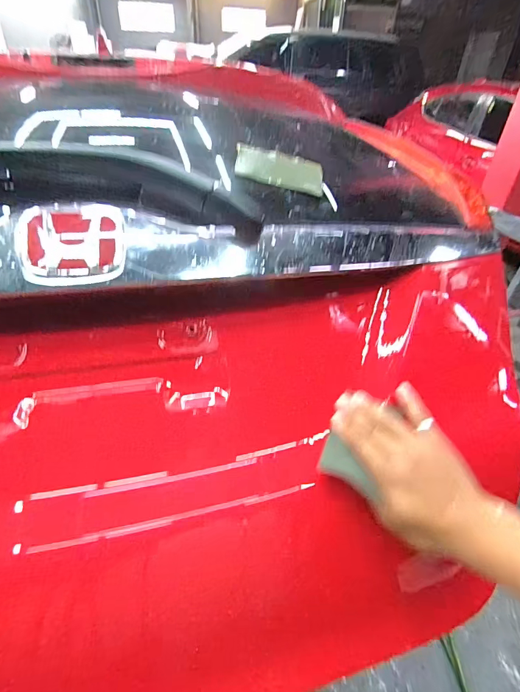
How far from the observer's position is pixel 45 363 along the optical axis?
1.311 ft

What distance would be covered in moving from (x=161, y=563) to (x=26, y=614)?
0.12m

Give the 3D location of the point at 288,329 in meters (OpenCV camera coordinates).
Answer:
(0.033, -0.019, 0.440)

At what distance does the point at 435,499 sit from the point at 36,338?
43.1 centimetres

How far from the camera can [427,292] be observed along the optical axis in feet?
1.65

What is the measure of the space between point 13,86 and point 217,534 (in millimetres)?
871

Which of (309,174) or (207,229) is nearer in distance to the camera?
(207,229)

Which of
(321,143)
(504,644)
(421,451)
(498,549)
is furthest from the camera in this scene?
(504,644)

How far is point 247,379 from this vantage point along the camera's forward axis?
43.1 cm

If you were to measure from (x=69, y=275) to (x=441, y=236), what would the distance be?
0.47m

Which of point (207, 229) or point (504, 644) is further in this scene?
point (504, 644)

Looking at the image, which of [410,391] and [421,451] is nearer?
[421,451]

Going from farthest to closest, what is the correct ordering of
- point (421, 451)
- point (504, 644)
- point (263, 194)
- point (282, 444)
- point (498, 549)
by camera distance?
1. point (504, 644)
2. point (263, 194)
3. point (282, 444)
4. point (421, 451)
5. point (498, 549)

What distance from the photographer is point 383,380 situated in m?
0.46

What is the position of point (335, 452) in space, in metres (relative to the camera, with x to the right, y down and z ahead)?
(0.079, 0.112, 0.395)

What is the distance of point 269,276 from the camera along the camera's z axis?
424 mm

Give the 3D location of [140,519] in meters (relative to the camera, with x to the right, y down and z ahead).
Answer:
(-0.119, 0.173, 0.377)

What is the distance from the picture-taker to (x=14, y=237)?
0.36 metres

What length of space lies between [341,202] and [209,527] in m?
0.42

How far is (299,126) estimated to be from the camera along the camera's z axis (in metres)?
0.63

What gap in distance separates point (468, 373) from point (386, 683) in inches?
45.58

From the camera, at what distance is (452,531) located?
0.34 m

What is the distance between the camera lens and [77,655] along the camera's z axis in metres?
0.33
